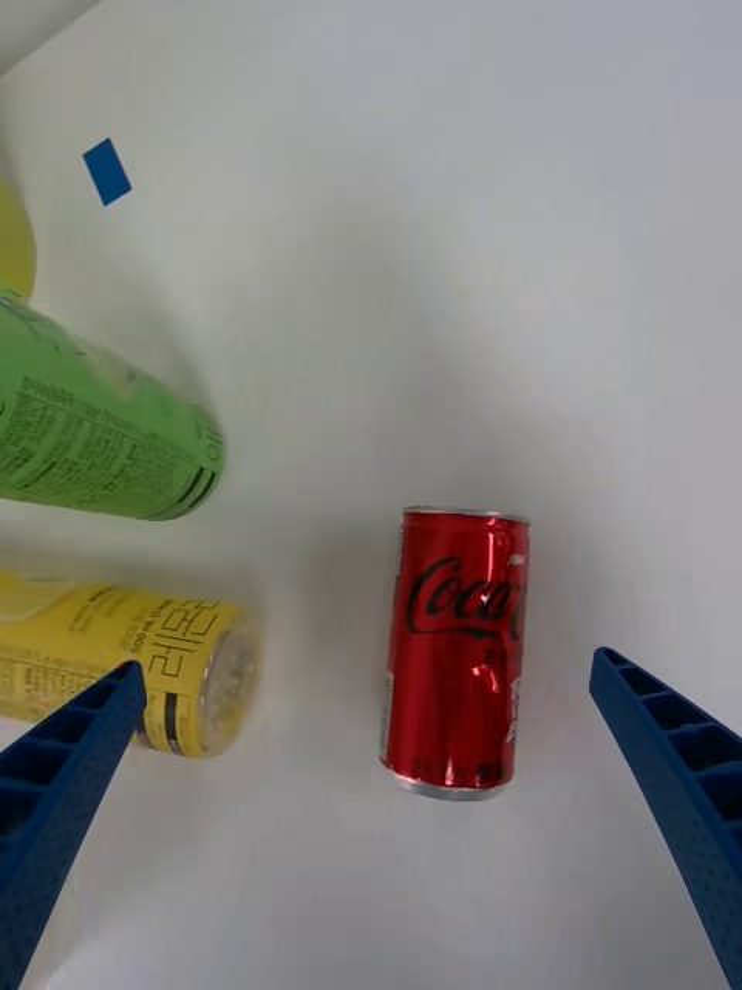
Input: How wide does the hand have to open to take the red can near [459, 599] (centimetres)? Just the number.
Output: 4.9
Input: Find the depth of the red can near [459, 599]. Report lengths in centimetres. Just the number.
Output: 21.9
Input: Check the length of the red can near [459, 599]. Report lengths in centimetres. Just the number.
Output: 10.1
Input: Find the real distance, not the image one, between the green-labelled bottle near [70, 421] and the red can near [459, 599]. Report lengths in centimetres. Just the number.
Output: 14.3
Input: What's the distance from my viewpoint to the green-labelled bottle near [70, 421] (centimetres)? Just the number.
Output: 18.9
